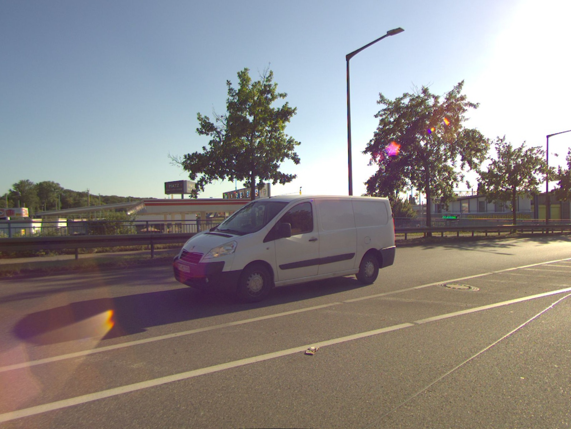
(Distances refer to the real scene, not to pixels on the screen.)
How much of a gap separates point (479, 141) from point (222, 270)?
17.5 metres

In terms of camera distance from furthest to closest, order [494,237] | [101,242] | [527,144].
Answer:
[527,144], [494,237], [101,242]

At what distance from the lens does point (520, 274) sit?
31.1 feet

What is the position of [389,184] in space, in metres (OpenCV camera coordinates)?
(5.90, -1.62, 20.13)

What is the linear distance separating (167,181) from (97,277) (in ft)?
95.2

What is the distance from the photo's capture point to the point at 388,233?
842cm

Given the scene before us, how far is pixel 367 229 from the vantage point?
795 cm

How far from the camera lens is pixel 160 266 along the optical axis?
30.3 feet

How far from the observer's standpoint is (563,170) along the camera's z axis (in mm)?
36748

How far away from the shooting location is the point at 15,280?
720 centimetres

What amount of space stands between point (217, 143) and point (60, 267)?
670 cm

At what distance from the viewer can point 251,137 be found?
12251 mm

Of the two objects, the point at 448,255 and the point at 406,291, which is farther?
the point at 448,255

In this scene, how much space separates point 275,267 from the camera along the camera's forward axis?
20.6 feet

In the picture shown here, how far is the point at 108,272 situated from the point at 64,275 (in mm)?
909

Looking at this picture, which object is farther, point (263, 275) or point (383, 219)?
point (383, 219)

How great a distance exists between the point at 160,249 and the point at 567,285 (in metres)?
12.3

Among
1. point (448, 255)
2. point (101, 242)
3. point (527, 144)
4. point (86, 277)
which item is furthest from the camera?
point (527, 144)

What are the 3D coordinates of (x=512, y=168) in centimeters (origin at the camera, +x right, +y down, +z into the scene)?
(1813, -355, 2859)

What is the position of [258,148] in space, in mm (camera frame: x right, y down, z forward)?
(-1045, -2477, 13745)

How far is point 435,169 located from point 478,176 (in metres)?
13.3

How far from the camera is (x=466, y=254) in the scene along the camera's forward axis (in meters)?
13.7

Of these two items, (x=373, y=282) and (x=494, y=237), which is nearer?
(x=373, y=282)
